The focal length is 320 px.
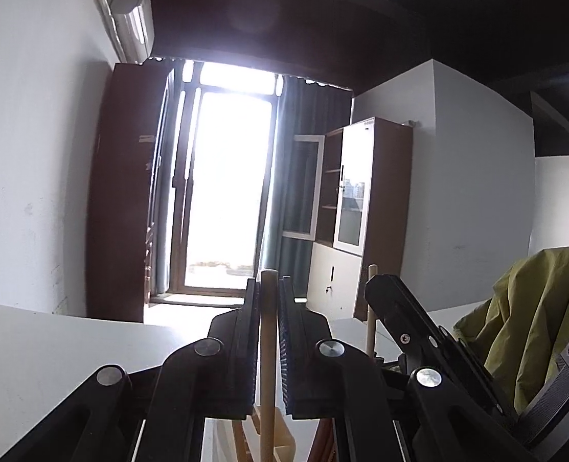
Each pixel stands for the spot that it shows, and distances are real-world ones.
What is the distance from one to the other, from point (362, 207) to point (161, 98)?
168.8cm

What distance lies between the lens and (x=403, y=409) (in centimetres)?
6.7

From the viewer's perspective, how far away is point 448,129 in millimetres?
2190

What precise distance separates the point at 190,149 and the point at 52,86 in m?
2.126

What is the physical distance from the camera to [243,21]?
2418 mm

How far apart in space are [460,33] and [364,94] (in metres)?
1.293

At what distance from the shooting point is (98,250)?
6.264 feet

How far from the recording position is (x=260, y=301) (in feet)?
0.370

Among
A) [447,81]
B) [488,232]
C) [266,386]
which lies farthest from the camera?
[488,232]

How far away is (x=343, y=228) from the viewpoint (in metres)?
2.649

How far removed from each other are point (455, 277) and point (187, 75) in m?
3.310

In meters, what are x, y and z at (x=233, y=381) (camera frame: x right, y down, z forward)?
(-0.013, 0.038, 0.073)

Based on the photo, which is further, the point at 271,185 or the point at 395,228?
the point at 271,185

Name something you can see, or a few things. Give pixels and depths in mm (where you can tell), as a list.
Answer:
- pale wooden stick (267,386): 115 mm
- brown cabinet (370,207): 2335 mm
- white table (7,366)
- yellow-green cloth (560,309)

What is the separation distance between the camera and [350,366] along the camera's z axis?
7.4cm

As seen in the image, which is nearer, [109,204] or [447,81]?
[109,204]

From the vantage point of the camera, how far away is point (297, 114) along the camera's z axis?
3195 mm

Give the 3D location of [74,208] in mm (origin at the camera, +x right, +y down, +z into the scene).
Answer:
(-1251, -121, 1578)
